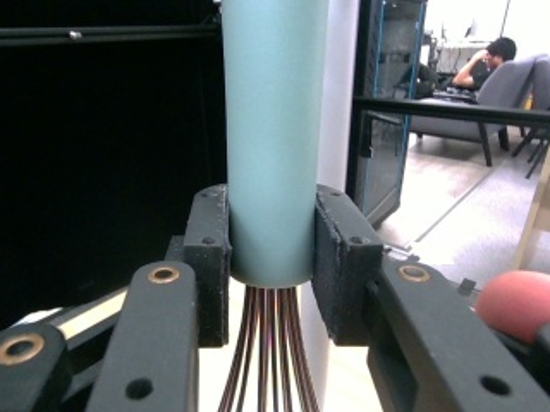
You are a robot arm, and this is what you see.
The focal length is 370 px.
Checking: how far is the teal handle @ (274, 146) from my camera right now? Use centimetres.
About 9 cm.
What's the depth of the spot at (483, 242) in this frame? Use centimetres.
About 194 cm.
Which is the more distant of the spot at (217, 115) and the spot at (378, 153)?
The spot at (378, 153).
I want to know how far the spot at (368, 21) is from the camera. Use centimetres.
About 134 cm.
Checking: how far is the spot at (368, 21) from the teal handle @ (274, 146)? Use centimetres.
About 145 cm.
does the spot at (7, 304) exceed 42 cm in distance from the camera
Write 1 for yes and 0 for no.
1
